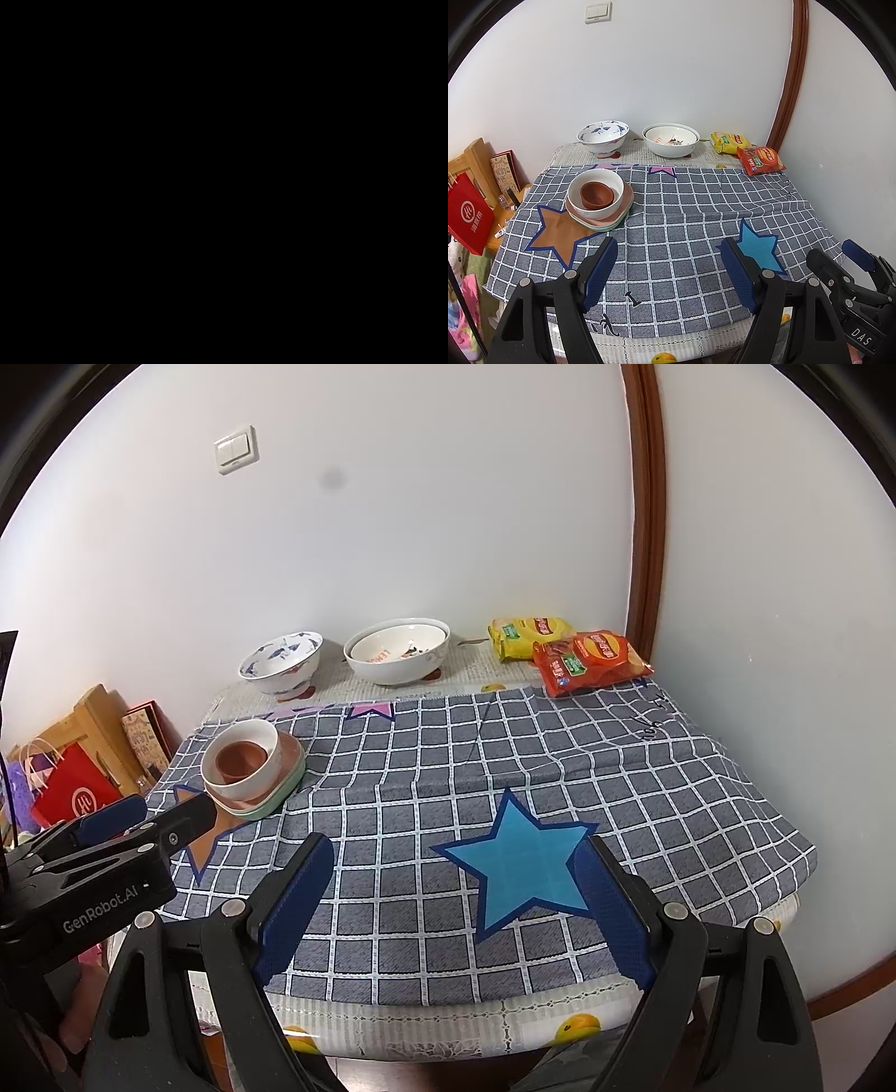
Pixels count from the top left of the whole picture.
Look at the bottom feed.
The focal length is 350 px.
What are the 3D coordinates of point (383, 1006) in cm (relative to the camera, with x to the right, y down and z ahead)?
(-6.2, 22.5, 23.0)

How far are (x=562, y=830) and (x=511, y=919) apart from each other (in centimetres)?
11.4

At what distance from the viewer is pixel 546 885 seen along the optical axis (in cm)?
30.4

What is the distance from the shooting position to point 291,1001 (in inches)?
8.93

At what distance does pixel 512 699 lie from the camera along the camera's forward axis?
0.532 meters

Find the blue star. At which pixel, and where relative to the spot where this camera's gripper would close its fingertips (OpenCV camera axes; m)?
[517,867], offset (0.062, 0.085, 0.195)

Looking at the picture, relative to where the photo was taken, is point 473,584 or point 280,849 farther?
point 473,584

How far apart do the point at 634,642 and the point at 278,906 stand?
855 millimetres

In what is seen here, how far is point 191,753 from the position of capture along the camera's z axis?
0.511 m

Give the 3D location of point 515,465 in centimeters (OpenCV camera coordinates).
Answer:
(11.8, -53.7, 49.2)

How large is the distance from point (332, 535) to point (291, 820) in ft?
1.740

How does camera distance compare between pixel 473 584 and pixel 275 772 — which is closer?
pixel 275 772

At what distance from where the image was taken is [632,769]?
398mm

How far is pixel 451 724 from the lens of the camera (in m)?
0.503

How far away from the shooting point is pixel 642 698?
52.1 cm

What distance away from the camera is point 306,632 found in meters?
0.671

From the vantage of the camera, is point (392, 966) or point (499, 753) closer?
point (392, 966)

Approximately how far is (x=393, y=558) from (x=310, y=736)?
379 millimetres
